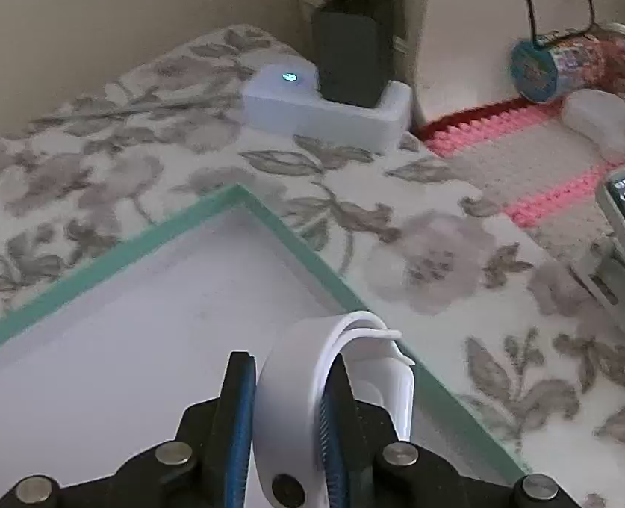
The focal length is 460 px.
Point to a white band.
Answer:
(299, 414)

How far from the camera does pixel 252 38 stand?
434 millimetres

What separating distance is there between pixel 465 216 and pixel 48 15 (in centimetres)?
43.9

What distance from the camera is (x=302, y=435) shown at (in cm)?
9.8

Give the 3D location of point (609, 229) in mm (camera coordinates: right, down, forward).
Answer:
(197, -15, 257)

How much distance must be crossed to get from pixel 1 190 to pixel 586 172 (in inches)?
18.53

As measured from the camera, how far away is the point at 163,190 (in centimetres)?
29.5

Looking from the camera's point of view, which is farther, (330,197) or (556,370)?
(330,197)

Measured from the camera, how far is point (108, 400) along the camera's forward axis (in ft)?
0.665

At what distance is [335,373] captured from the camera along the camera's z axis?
0.107 m

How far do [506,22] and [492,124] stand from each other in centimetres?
8.6

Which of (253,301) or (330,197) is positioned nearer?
(253,301)

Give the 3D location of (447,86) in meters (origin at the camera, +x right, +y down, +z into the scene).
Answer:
(0.103, -0.125, 0.319)

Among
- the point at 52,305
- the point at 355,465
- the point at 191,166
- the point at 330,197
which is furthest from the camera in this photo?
the point at 191,166

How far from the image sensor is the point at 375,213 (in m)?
0.268

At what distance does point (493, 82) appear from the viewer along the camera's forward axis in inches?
13.23

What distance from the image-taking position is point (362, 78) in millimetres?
269

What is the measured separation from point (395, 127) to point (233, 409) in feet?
0.788
